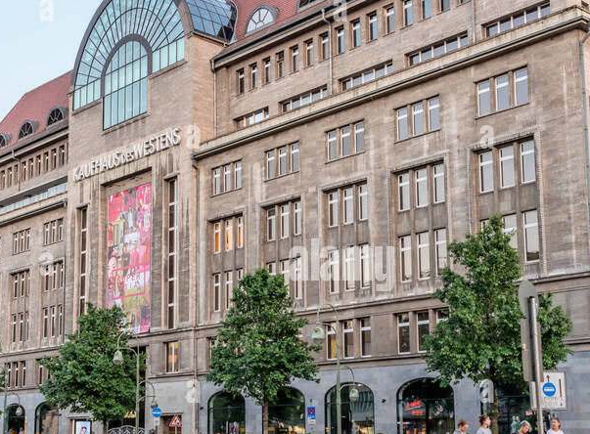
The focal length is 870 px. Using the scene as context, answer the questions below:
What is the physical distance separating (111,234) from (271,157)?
1749cm

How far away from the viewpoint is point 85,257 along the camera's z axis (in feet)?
228

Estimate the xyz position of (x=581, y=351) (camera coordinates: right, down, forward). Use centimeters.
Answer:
(1282, 599, 3801)

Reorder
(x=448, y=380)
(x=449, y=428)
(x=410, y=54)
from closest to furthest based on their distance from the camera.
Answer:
(x=448, y=380), (x=449, y=428), (x=410, y=54)

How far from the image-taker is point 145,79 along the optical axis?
65415 millimetres

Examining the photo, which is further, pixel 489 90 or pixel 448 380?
pixel 489 90

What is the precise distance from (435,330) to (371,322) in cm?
1085

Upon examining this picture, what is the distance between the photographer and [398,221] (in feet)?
153

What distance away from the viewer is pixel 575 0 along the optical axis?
43144 mm

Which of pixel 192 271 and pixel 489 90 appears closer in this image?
pixel 489 90

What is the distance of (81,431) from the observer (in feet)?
202

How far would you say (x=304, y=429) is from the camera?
4874cm

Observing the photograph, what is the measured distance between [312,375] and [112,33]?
37336mm

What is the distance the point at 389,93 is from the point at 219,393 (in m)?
19.7

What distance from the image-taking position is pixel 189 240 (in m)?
59.1

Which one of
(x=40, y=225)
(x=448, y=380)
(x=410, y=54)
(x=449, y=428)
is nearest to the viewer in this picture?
(x=448, y=380)

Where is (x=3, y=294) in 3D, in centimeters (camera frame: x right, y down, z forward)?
(-2640, 716, 8028)

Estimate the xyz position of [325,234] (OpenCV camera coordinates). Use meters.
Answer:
(1.76, 1.02, 50.38)

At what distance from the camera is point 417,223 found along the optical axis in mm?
45886

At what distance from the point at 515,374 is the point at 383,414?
1200 centimetres

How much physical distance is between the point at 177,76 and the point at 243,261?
49.1 ft

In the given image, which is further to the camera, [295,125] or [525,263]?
[295,125]

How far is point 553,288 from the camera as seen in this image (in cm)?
3958
